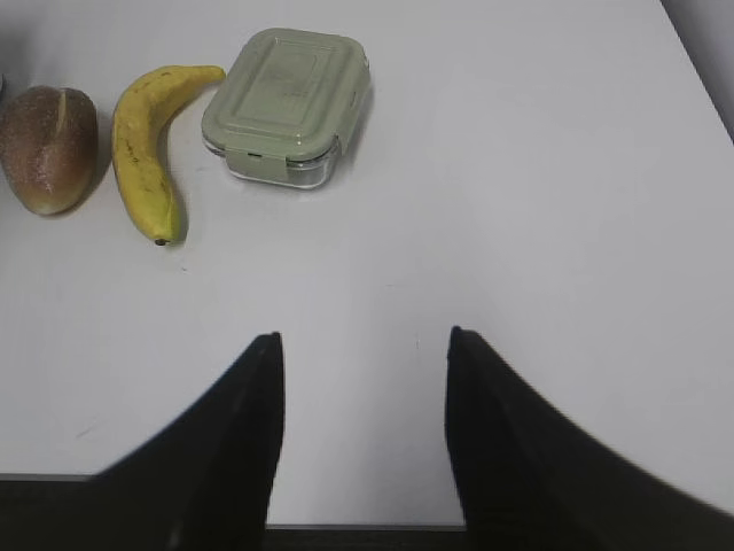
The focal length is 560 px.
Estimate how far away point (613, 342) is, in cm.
37.9
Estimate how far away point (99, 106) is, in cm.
50.8
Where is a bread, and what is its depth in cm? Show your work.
Location: (46, 148)
Edges: (49, 86), (49, 215)
Size in pixels = 215 − 86 = 129 px
Actual size ≈ 9.9 cm
Distance = focal length × actual size / size in pixels = 560 × 9.9 / 129 = 43.0 cm
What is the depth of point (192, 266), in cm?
41.3
